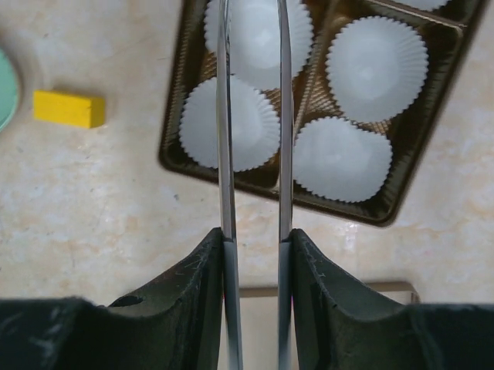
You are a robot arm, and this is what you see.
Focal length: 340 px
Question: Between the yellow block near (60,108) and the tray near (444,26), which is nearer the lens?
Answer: the tray

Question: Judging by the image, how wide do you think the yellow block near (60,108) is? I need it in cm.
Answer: That'd be about 2.5 cm.

